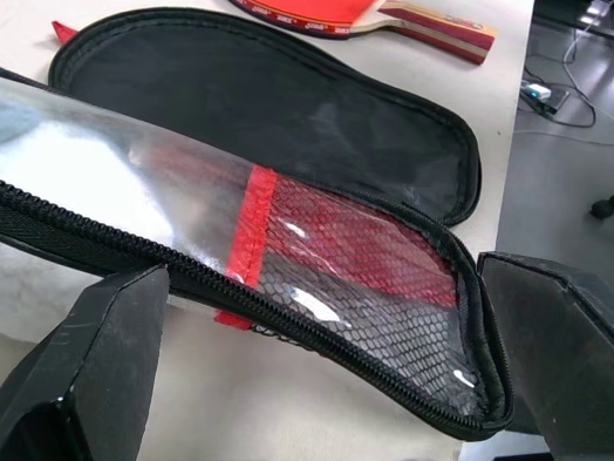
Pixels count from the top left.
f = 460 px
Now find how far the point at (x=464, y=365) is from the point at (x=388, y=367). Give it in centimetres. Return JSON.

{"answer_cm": 4.8}

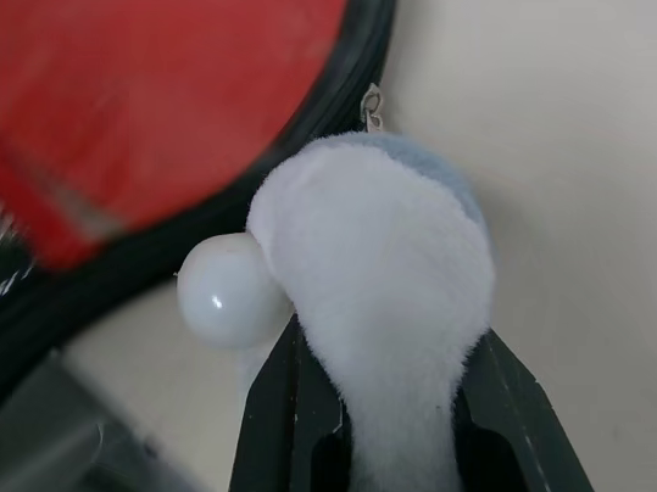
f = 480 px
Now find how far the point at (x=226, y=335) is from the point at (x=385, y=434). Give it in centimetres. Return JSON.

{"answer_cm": 3.9}

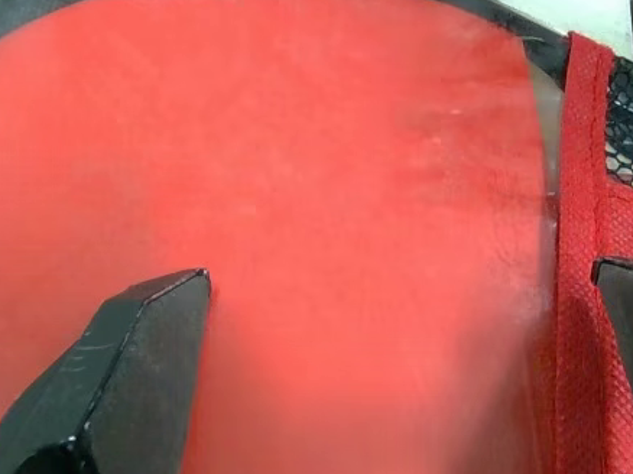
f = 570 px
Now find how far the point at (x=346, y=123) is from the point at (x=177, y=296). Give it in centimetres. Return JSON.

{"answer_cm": 5.9}

